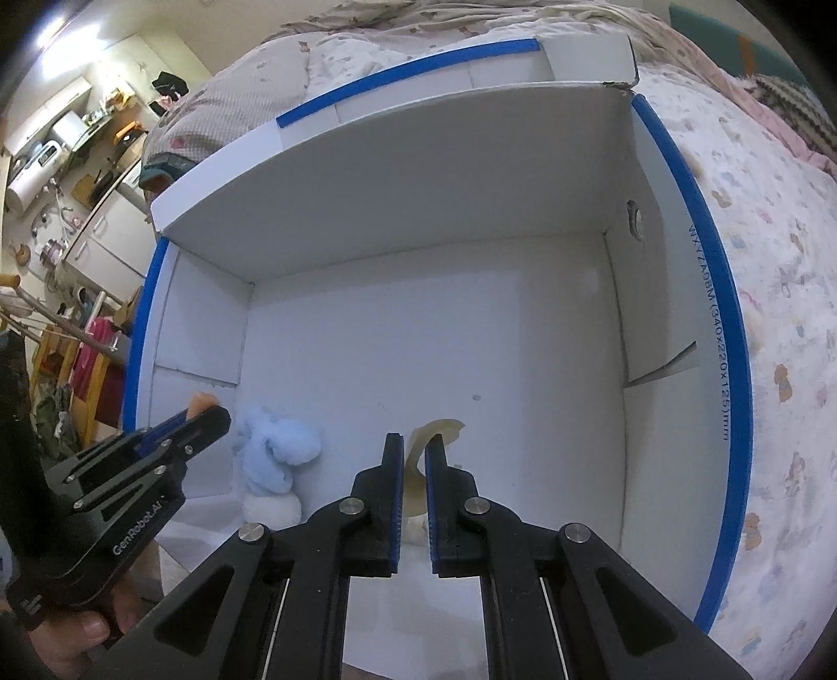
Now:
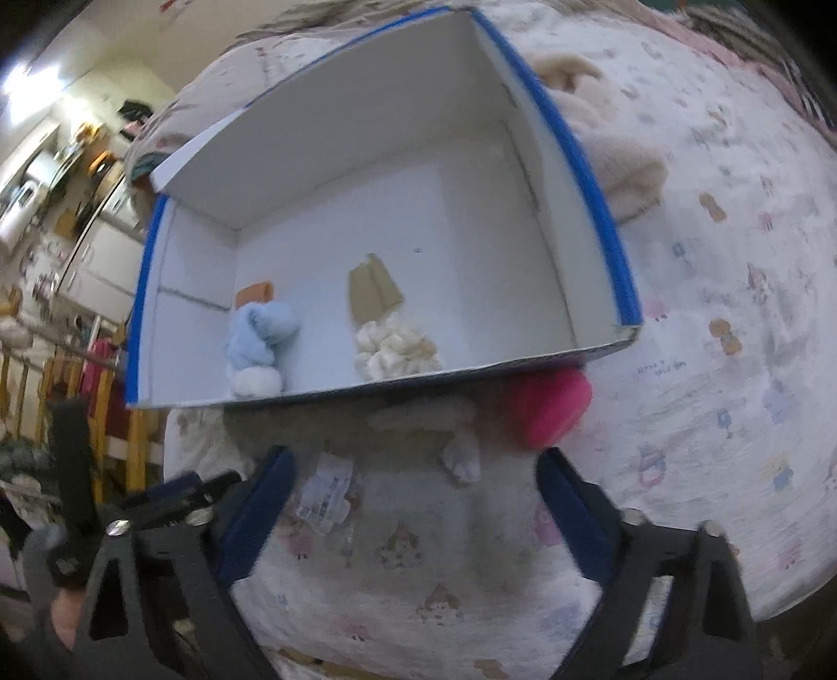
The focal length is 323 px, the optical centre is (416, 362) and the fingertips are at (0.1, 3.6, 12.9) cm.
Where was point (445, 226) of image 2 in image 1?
[518, 374]
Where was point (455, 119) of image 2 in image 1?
[549, 219]
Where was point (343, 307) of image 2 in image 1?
[379, 445]
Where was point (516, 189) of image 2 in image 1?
[607, 342]
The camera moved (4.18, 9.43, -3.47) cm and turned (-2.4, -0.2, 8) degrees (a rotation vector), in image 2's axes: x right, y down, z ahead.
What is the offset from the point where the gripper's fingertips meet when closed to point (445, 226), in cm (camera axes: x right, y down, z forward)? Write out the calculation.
Same point in image 1: (518, 374)
Lens distortion: too large to triangulate
Depth ≈ 22.8 cm
Right of the camera ≈ 2.2 cm
Down from the camera ≈ -10.4 cm
Offset = (right, down, depth) − fingertips = (2.2, -10.4, 22.8) − (0.1, 3.6, 12.9) = (2.1, -14.0, 9.9) cm
Would closing now pinch that exact spot? no
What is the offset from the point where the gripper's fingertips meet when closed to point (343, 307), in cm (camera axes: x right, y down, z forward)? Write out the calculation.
Same point in image 1: (379, 445)
Lens distortion: small
With the camera's turn undone = (379, 445) rotated by (2.4, 0.2, -8) degrees = (391, 435)
Parallax in y = 435 − 307 = 128 px
Pixels from centre = 435 − 362 = 73 px
Depth = (focal length × move down − pixels from centre × move ahead) / parallax = (323 × 9.43 − 73 × (-3.47)) / 128 = (3045.89 − (-253.31)) / 128 = 3299.2 / 128 = 25.8 cm
Right of the camera ≈ -6.0 cm
Down from the camera ≈ -4.5 cm
Offset = (right, down, depth) − fingertips = (-6.0, -4.5, 25.8) − (0.1, 3.6, 12.9) = (-6.1, -8.1, 12.9) cm
Would closing now pinch that exact spot? no
